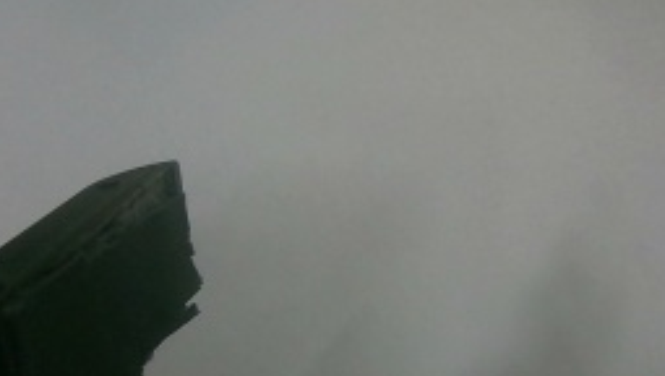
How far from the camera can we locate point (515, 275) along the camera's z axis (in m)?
0.145

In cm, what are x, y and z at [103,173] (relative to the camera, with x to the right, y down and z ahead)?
(-6.0, -0.4, 16.1)

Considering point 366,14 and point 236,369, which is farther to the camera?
point 366,14

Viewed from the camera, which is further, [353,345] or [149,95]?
[149,95]

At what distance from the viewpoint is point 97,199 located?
0.265 ft

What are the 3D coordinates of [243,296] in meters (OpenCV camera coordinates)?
(-0.021, 0.026, 0.142)

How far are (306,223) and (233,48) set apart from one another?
0.069 m

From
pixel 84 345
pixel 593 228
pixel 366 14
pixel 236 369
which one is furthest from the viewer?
pixel 366 14

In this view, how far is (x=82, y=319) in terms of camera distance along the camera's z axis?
0.069 metres

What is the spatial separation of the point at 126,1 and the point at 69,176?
0.071 m

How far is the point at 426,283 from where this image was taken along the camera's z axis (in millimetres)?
144

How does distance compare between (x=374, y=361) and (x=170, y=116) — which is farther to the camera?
(x=170, y=116)

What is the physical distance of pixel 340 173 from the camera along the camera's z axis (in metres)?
0.162

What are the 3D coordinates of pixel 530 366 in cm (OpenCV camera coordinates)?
(4.8, 4.3, 13.2)

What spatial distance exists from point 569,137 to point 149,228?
13.5cm

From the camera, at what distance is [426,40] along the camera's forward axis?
0.193m

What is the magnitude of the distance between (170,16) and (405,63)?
80 mm

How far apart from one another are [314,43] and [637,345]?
0.133 meters

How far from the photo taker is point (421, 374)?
132 millimetres

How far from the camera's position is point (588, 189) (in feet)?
0.524

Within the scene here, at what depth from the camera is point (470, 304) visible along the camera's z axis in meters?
0.141

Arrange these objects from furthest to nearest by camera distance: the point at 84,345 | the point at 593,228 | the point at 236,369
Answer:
the point at 593,228 > the point at 236,369 > the point at 84,345

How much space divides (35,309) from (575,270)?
0.127m
